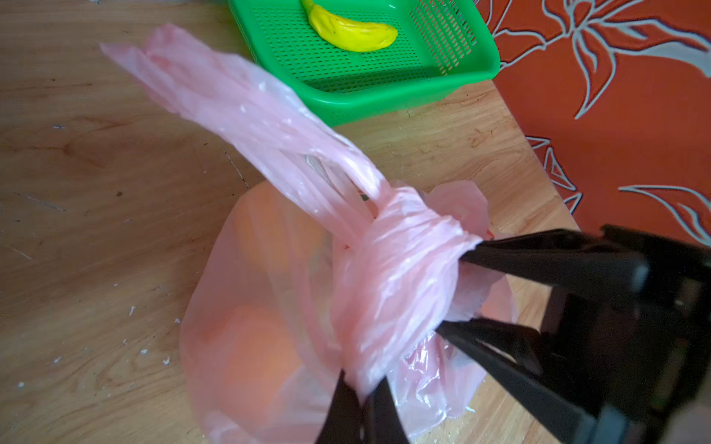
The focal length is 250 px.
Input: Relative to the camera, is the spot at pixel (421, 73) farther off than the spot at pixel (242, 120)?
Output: yes
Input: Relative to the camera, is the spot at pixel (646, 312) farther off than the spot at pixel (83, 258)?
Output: no
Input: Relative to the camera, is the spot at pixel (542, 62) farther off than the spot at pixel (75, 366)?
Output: yes
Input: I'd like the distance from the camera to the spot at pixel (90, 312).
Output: 18.9 cm or so.
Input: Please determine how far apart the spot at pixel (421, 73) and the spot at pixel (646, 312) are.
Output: Straight line: 44.0 cm.
